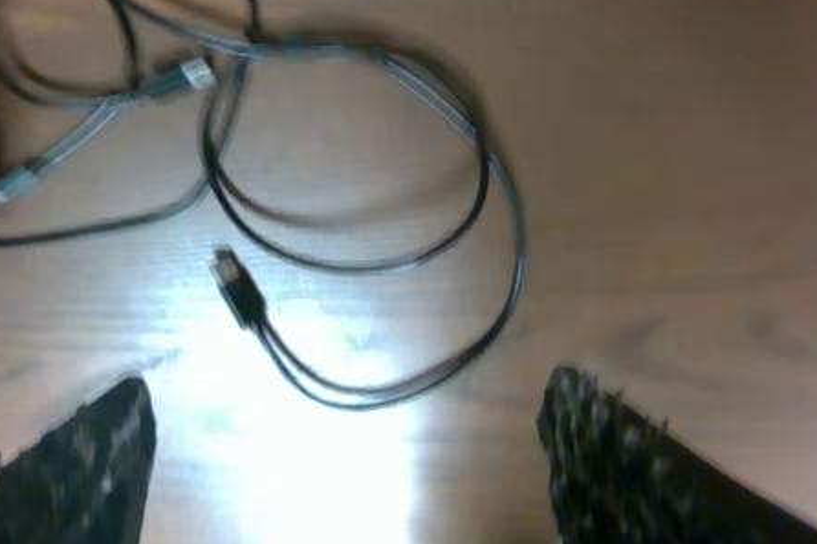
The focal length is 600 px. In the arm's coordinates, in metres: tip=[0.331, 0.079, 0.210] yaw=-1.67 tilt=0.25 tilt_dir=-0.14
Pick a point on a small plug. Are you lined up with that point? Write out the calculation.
Small plug: at (237, 284)
Going straight down, the gripper lands at: (333, 208)
Offset right in the picture ≈ -0.052 m
Offset up in the picture ≈ -0.042 m
Picture right, in the arm's axes = (cos(yaw), sin(yaw)) = (cos(-1.67), sin(-1.67)) = (-0.099, -0.995)
Picture up, in the arm's axes = (-sin(yaw), cos(yaw)) = (0.995, -0.099)
Move = offset right × picture right + offset up × picture up = -0.052 × (-0.099, -0.995) + (-0.042) × (0.995, -0.099) = (-0.037, 0.056) m
Target = tip + move = (0.331, 0.079) + (-0.037, 0.056) = (0.294, 0.135) m
Length of the move = √((-0.037)² + 0.056²) = 0.067 m
Lined up (within 0.02 m)? 0.067 ≥ 0.02, so no
